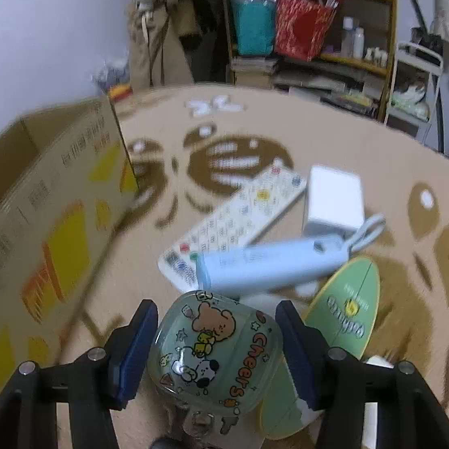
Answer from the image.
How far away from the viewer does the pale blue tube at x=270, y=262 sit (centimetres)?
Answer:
Roughly 15.2 centimetres.
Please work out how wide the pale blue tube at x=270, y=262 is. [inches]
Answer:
Roughly 1.2 inches.
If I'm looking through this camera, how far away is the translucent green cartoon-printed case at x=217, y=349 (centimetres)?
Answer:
Roughly 9.5 centimetres.
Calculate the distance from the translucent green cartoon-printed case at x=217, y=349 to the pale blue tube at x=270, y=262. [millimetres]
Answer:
Roughly 72 millimetres.
